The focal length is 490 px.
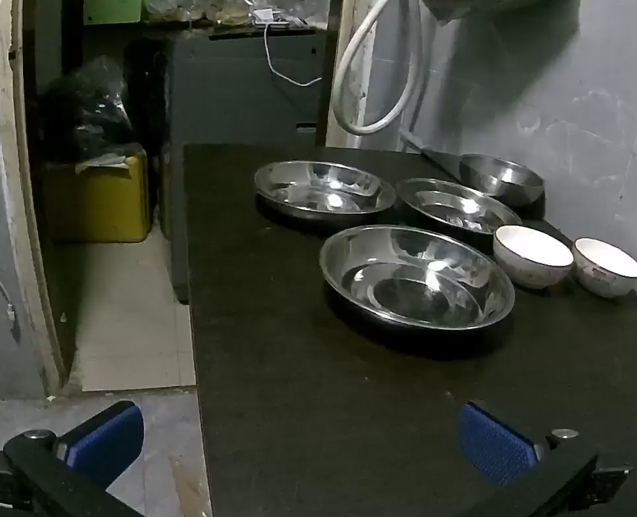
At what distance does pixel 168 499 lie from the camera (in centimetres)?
96.3

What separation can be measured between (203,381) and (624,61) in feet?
1.897

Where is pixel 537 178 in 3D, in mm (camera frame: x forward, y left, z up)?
(646, -312, 116)

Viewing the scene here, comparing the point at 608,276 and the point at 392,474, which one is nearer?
the point at 392,474

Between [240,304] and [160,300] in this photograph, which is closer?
[240,304]

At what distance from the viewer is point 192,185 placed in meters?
0.585

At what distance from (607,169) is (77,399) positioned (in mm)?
1299

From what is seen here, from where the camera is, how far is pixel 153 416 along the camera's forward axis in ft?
3.864

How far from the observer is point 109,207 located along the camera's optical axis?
1796 mm

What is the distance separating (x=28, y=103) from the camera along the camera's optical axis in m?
0.899

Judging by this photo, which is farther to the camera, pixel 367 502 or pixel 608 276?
pixel 608 276

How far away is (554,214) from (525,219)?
4.6 centimetres

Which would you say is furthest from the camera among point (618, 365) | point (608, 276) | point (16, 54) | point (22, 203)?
point (22, 203)

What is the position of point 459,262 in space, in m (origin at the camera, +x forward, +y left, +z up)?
(0.444, -0.131, -0.003)

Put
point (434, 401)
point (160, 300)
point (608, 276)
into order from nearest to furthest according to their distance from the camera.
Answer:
point (434, 401) < point (608, 276) < point (160, 300)

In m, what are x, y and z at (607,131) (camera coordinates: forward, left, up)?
(0.522, -0.361, 0.163)

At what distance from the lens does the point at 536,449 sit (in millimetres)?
98

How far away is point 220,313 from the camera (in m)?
0.361

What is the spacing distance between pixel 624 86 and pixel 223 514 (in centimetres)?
60.2

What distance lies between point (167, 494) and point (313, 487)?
90.9cm

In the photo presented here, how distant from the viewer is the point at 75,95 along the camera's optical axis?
1672 millimetres

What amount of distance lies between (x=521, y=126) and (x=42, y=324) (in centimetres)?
112.0

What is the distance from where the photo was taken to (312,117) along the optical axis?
1.401m
